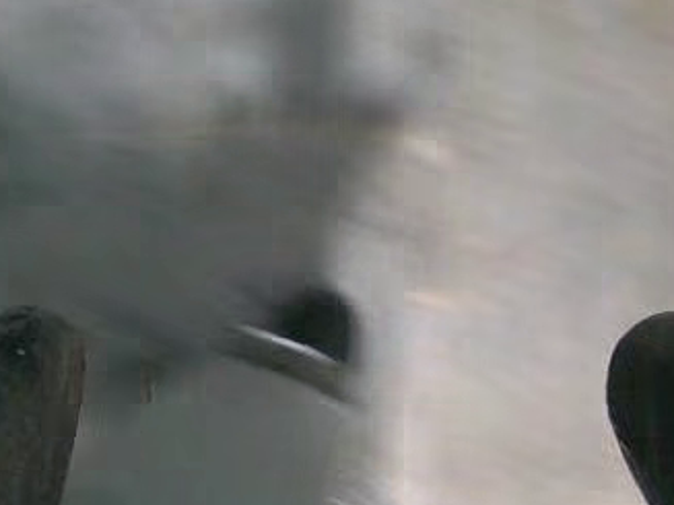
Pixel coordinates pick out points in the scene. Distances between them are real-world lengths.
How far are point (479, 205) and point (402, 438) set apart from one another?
0.190m

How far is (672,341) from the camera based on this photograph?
0.096 metres

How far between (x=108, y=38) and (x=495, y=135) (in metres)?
0.300

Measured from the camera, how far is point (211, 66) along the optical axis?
62.8cm

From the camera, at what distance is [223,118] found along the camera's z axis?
63.4cm

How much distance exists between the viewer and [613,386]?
105mm

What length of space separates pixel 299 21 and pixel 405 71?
8.6 centimetres

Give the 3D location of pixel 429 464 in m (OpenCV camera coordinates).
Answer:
(0.072, 0.168, 0.665)

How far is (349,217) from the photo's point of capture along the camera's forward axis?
641 millimetres

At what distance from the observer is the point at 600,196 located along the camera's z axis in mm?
666

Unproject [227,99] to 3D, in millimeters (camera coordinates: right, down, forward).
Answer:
(-84, -114, 633)

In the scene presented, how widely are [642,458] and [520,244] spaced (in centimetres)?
57.3

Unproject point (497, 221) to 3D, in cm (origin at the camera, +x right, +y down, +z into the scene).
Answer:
(12.0, -2.3, 65.5)

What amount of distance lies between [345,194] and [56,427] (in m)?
0.557

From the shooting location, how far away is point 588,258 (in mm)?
671

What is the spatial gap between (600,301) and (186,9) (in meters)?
0.388

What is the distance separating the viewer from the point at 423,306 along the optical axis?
64.5 centimetres

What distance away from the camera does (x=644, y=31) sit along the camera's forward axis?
0.651 meters
